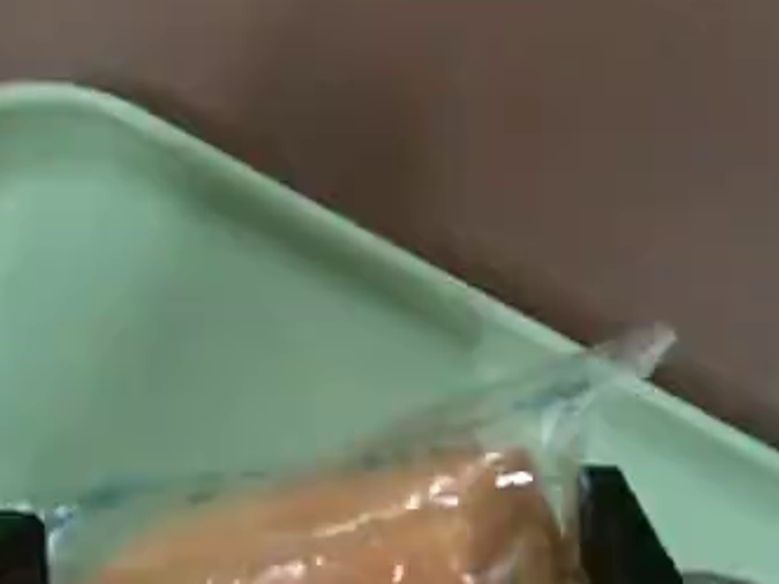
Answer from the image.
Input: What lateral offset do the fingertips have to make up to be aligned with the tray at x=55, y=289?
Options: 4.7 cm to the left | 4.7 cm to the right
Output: 4.7 cm to the left
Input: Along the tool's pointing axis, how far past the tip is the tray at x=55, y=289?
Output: 1.3 cm
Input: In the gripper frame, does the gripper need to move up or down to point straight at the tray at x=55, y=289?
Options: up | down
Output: up
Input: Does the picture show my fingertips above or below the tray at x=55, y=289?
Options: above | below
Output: below
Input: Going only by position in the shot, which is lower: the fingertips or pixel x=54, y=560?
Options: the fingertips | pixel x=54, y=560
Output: pixel x=54, y=560
